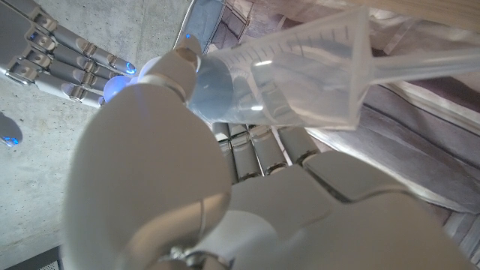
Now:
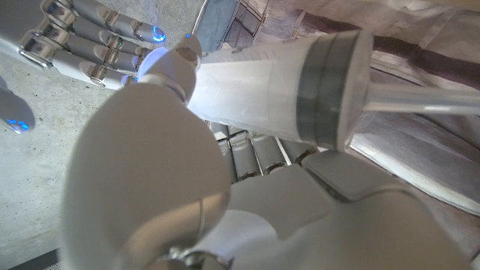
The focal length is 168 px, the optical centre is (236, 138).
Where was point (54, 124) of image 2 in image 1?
[36, 125]
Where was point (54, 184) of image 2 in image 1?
[36, 187]
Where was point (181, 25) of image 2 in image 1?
[167, 25]
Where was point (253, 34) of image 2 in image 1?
[238, 37]
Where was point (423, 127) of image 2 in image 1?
[388, 125]
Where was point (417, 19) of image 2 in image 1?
[382, 27]
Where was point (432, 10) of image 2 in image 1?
[395, 20]
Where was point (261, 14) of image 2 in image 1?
[245, 17]
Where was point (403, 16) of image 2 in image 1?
[371, 24]
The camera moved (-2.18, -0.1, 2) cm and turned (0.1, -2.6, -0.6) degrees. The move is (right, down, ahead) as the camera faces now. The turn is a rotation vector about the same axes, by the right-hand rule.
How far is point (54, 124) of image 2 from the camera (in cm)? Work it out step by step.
Same point in image 1: (36, 125)
Lens distortion: small
Corrected for the turn = (36, 125) rotated by (-0.1, 2.6, 0.6) degrees = (54, 124)
Parallax in x = 54 − 54 = 0 px, too small to triangulate
Depth ≈ 68.7 cm
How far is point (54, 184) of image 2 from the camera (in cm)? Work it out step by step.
Same point in image 1: (36, 187)
Lens distortion: small
Corrected for the turn = (36, 187) rotated by (-0.1, 2.6, 0.6) degrees = (53, 183)
Parallax in x = 53 − 54 = -1 px, too small to triangulate
Depth ≈ 81.0 cm
